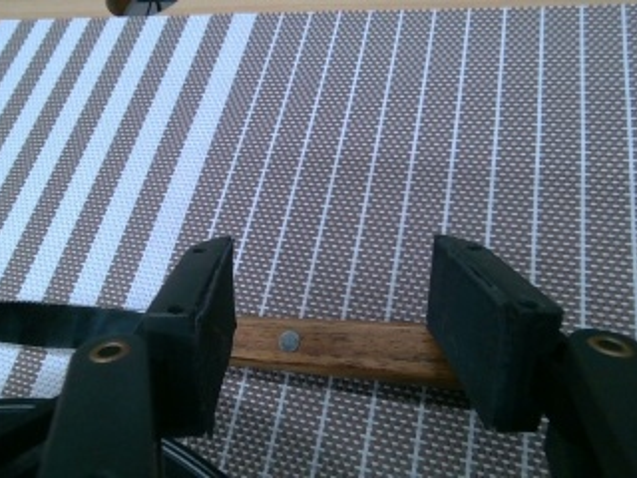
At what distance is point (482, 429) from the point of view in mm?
113

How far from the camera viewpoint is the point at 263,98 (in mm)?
170

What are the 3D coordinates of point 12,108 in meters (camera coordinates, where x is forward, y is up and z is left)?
(0.195, 0.061, 0.143)

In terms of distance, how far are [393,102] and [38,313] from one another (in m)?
0.146

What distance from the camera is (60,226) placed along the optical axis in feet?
0.534

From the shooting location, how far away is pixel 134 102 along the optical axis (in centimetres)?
18.2

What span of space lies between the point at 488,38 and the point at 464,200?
68mm

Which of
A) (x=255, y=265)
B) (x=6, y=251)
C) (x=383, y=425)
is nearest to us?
(x=383, y=425)

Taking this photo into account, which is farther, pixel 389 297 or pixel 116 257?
pixel 116 257

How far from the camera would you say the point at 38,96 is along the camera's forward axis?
0.639ft

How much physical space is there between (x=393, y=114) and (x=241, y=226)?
0.067 metres

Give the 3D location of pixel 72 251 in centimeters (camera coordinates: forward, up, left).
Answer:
(15.7, -0.5, 9.2)

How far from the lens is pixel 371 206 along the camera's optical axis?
143mm

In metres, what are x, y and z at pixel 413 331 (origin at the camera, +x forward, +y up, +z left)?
(0.096, -0.020, -0.021)

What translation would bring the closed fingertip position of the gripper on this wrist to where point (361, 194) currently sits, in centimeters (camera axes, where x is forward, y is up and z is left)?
(3.3, 2.1, -1.1)

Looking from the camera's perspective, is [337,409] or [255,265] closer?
[337,409]

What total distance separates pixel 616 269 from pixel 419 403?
66mm

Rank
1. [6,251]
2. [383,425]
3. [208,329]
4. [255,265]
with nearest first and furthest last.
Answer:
[208,329] → [383,425] → [255,265] → [6,251]

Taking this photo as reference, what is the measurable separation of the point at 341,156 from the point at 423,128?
3.0 centimetres

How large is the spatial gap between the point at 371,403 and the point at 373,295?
31 mm

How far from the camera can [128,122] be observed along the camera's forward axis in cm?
17.8

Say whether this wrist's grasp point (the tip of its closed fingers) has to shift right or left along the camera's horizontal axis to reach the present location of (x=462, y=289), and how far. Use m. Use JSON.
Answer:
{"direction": "right", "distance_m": 0.024}

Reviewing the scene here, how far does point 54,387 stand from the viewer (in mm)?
136

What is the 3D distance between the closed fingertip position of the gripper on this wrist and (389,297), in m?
0.028

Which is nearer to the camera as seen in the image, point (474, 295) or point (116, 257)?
point (474, 295)

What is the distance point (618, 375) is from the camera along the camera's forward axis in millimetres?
61

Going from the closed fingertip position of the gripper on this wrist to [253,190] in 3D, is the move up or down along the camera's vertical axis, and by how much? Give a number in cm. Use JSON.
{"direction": "up", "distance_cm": 2.4}
